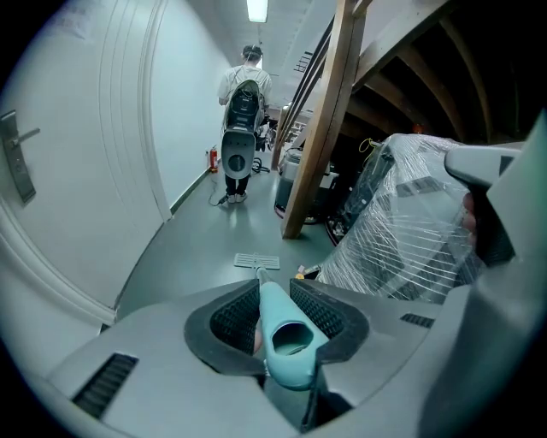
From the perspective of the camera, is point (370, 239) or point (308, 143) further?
point (308, 143)

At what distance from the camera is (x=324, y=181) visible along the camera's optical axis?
1361mm

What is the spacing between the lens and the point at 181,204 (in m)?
1.595

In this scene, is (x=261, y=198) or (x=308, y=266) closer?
(x=308, y=266)

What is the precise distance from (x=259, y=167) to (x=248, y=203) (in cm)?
145.9

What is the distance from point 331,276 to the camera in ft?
2.215

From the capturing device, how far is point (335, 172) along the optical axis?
4.366 ft

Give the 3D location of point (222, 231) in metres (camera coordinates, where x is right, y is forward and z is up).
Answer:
(-0.559, 1.370, -0.150)

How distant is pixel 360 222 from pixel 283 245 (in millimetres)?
919

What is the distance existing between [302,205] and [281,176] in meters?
0.561

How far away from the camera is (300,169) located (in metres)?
1.038

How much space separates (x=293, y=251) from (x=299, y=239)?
7.29 inches

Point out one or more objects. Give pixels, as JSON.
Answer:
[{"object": "teal handle", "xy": [283, 329]}]

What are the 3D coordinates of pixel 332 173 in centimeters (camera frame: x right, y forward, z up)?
(65.4, 130.7, 49.1)

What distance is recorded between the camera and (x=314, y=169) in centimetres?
94.6

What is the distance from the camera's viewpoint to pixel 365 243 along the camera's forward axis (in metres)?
0.483

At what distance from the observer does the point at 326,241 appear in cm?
150.6
